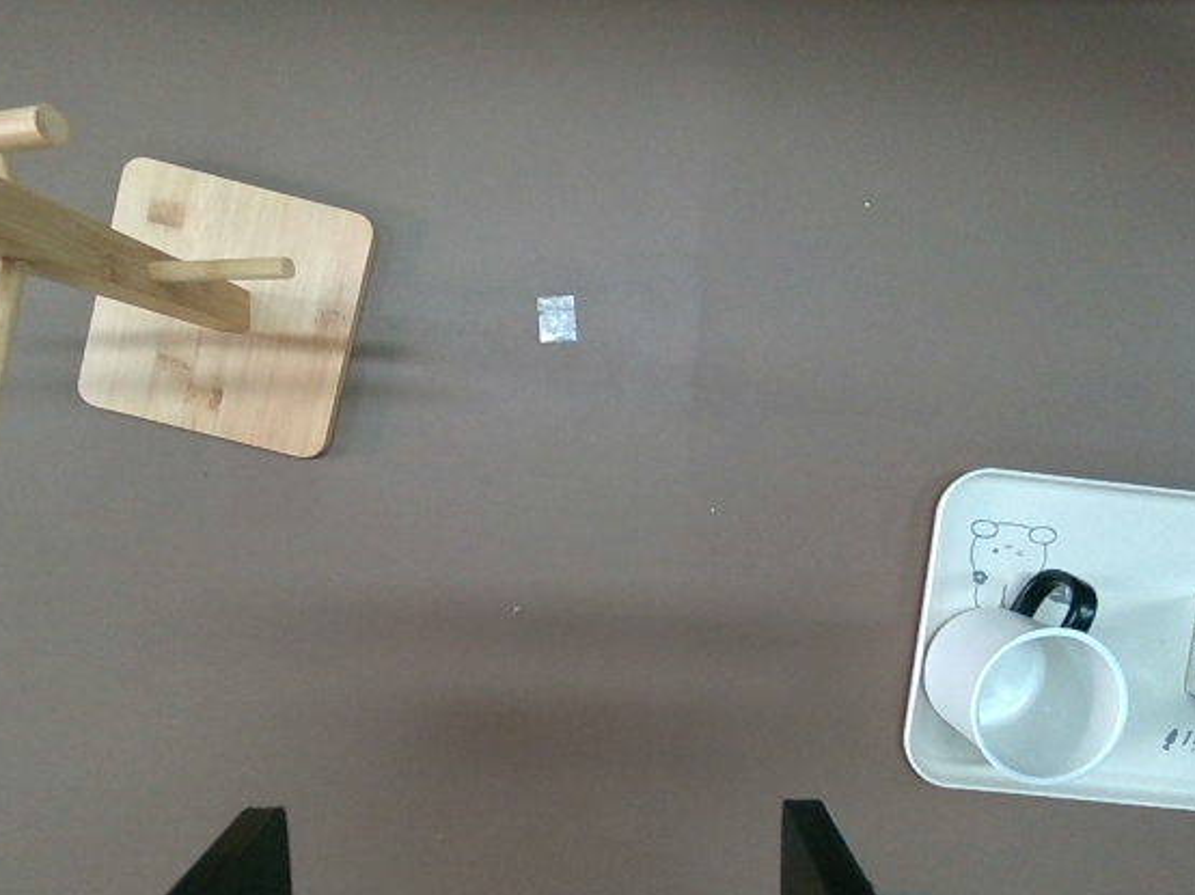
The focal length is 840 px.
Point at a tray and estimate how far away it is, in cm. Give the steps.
Pixel: (1155, 546)
Endpoints: (1087, 798), (1117, 484)
Apparent size = sqrt((1117 - 1087)^2 + (798 - 484)^2) = 315 px
Real size: about 22.1 cm
Depth = focal length * real size / apparent size = 840 * 22.1 / 315 = 58.9 cm
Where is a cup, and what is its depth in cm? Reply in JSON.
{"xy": [1029, 691], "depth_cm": 57.7}
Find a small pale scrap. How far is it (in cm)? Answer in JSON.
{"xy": [555, 309], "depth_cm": 54.7}
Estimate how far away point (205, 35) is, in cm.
52.7
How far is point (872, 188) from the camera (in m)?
0.55
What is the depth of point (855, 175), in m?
0.55
